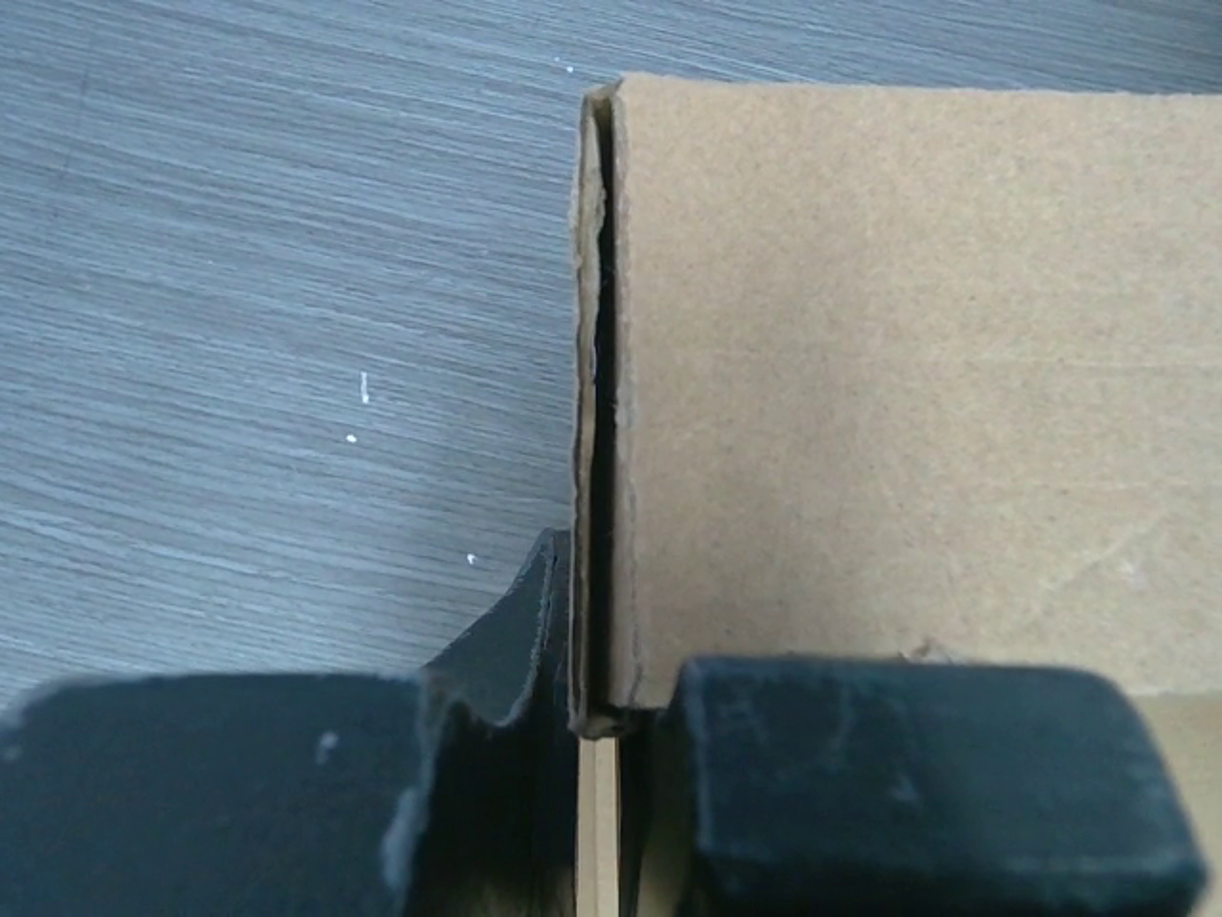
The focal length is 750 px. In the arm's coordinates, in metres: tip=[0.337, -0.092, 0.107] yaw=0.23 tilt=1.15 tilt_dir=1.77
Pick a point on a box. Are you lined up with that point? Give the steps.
Box: pixel (902, 329)
Where the gripper would land if lowered straight down: (596, 554)
Gap right in the picture ≈ 0.020 m
Gap up in the picture ≈ 0.006 m
Picture right, in the arm's axes = (cos(yaw), sin(yaw)) = (cos(0.23), sin(0.23)) = (0.974, 0.228)
Picture up, in the arm's axes = (-sin(yaw), cos(yaw)) = (-0.228, 0.974)
Move = gap right × picture right + gap up × picture up = 0.020 × (0.974, 0.228) + 0.006 × (-0.228, 0.974) = (0.018, 0.010) m
Target = tip + move = (0.337, -0.092) + (0.018, 0.010) = (0.355, -0.082) m
Length of the move = √(0.018² + 0.010²) = 0.021 m
Lined up (within 0.02 m)? 0.021 ≥ 0.02, so no
